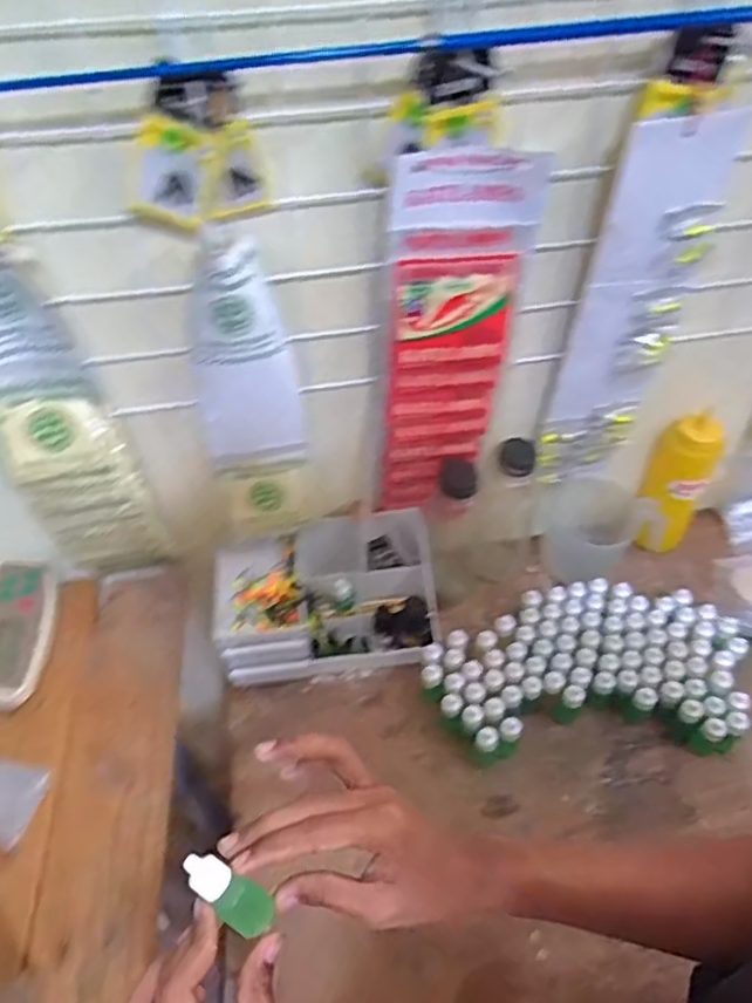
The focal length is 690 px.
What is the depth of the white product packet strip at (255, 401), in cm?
62.6
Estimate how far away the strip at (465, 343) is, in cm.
61.4
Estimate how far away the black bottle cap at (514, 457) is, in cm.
71.9
